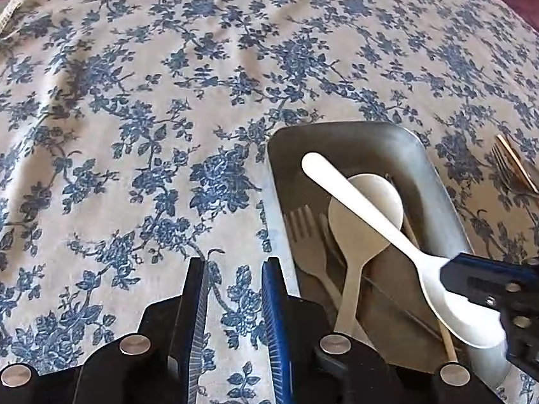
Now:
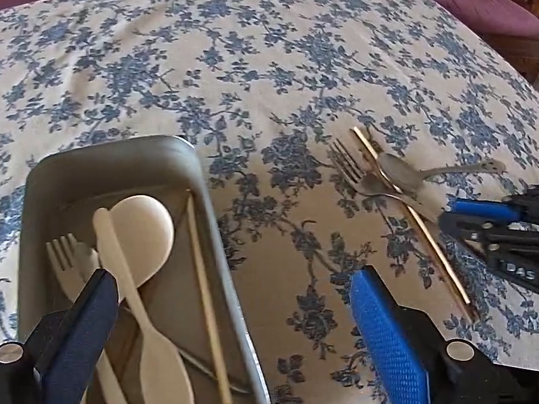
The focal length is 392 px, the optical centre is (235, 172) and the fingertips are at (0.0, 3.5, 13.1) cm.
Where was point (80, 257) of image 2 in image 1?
[315, 229]
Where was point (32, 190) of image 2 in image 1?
[272, 158]
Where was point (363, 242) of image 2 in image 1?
[518, 231]
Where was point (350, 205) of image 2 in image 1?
[506, 200]
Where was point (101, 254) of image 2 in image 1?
[335, 226]
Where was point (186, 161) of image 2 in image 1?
[403, 147]
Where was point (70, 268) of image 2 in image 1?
[304, 239]
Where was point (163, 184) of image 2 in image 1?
[367, 165]
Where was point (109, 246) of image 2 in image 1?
[354, 219]
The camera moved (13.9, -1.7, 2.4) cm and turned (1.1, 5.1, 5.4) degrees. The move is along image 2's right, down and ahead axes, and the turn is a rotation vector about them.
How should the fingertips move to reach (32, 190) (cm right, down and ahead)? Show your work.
Same point in image 1: (272, 158)
Lens distortion: too large to triangulate
Depth ≈ 24.1 cm
Right of the camera ≈ -13.8 cm
Down from the camera ≈ 1.2 cm
From the fingertips = (right, down, depth) − fingertips = (-13.8, 1.2, 24.1) − (0.0, 3.5, 13.1) = (-13.8, -2.3, 11.0) cm
If I closed now, would that point be between the fingertips? no
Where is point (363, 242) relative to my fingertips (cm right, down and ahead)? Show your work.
Same point in image 1: (518, 231)
Lens distortion: too large to triangulate
Depth ≈ 28.3 cm
Right of the camera ≈ 9.7 cm
Down from the camera ≈ 5.3 cm
From the fingertips = (right, down, depth) − fingertips = (9.7, 5.3, 28.3) − (0.0, 3.5, 13.1) = (9.7, 1.8, 15.2) cm
If I closed now, would that point be between the fingertips? no
